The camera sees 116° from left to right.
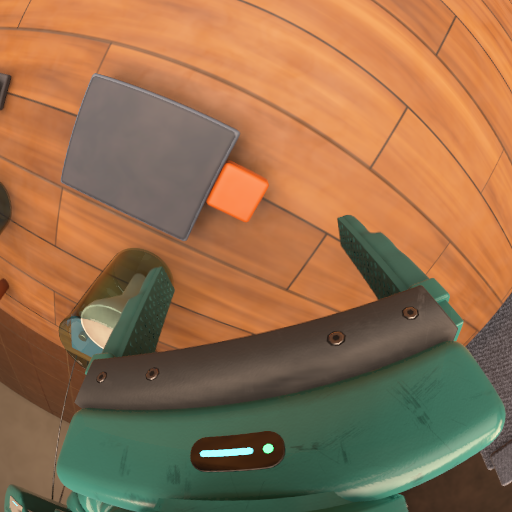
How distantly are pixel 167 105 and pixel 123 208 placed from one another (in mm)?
108

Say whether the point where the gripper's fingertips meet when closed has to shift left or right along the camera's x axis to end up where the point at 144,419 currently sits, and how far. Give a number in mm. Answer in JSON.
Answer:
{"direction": "left", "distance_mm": 24}

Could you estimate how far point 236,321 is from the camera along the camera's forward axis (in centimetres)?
34.4

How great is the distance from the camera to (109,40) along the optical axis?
0.163 meters

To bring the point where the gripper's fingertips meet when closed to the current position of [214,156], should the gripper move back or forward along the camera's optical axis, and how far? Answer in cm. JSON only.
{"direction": "forward", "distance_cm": 5.3}

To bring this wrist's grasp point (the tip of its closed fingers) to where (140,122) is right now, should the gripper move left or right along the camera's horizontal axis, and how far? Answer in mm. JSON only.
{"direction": "left", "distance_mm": 99}

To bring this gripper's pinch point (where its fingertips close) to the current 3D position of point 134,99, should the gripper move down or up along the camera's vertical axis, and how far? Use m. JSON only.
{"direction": "up", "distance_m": 0.138}

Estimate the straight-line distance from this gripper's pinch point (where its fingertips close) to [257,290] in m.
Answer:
0.172

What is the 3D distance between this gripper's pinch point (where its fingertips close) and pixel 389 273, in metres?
0.085

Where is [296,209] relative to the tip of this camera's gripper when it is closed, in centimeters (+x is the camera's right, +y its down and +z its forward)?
(4.7, -5.0, 11.6)

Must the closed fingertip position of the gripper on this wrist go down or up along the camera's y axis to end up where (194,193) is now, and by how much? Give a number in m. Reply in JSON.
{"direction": "up", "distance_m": 0.057}

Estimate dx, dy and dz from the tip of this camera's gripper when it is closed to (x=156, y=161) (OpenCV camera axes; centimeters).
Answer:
(-8.6, -8.5, 5.1)

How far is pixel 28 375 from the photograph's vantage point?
1.812 m

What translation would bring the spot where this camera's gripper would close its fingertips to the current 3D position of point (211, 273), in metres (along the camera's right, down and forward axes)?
(-0.051, 0.021, 0.151)

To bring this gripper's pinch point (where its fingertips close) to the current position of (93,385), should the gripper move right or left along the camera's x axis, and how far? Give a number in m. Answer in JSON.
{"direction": "left", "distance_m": 0.048}

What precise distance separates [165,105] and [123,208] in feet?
0.351

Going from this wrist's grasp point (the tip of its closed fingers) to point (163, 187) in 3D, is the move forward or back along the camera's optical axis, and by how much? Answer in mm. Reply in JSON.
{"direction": "forward", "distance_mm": 64}

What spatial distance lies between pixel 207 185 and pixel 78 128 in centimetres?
14.6

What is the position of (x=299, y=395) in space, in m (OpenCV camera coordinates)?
(0.009, 0.029, 0.047)

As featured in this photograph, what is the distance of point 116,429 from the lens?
4.6 cm
